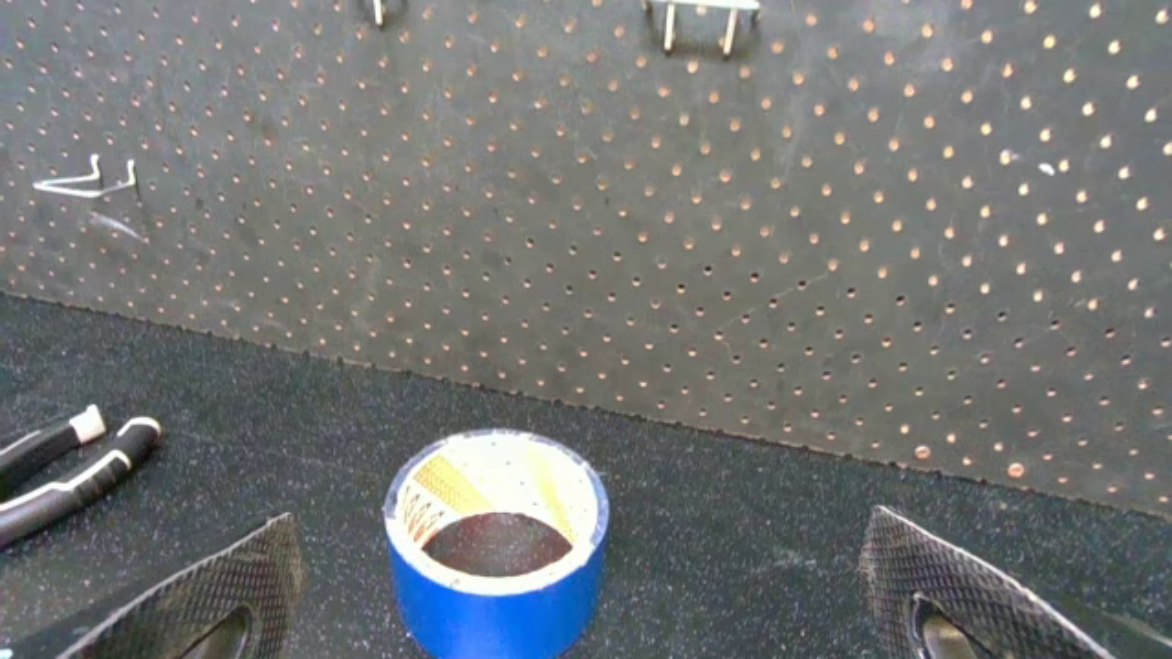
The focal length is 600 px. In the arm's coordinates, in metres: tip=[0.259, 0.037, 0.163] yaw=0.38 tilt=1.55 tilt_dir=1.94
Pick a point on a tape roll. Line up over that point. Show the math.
Tape roll: pixel (497, 539)
Going straight down, the gripper lands: below the picture
Error right in the picture ≈ -0.031 m
Error up in the picture ≈ 0.131 m
Picture right, in the arm's axes = (cos(yaw), sin(yaw)) = (cos(0.38), sin(0.38)) = (0.929, 0.371)
Picture up, in the arm's axes = (-sin(yaw), cos(yaw)) = (-0.371, 0.929)
Move = error right × picture right + error up × picture up = -0.031 × (0.929, 0.371) + 0.131 × (-0.371, 0.929) = (-0.077, 0.110) m
New position = tip + move = (0.259, 0.037) + (-0.077, 0.110) = (0.182, 0.147) m
Distance to move = √((-0.077)² + 0.110²) = 0.134 m
Lined up already (within 0.02 m)? 0.134 ≥ 0.02, so no
